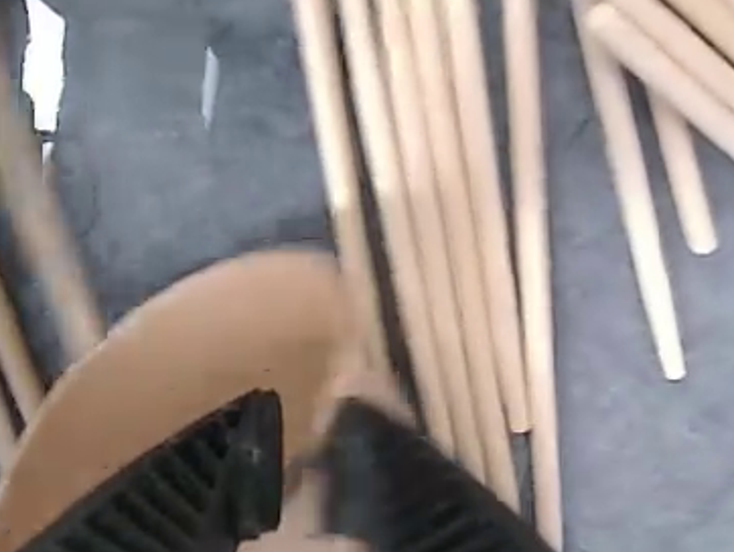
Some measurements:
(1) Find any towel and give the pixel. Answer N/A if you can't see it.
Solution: N/A
(2) Give a pixel on any loose chopsticks, and its distance along the optical axis in centimetres. Answer N/A if you can't see it.
Solution: (x=714, y=17), 15.8 centimetres
(3) Guess how far the spot at (x=122, y=199) is from the lens. [centimetres] Answer in a sentence.
Solution: Relative to the camera, the spot at (x=122, y=199) sits at a depth of 18.0 centimetres.
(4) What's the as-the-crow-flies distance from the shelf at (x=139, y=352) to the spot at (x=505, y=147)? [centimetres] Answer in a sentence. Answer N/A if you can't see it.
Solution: N/A
(5) Which is farther away in this picture, the spot at (x=215, y=498) or the spot at (x=722, y=29)? Answer in a sentence.
Solution: In this photo, of the spot at (x=215, y=498) and the spot at (x=722, y=29), the more distant one is the spot at (x=722, y=29).
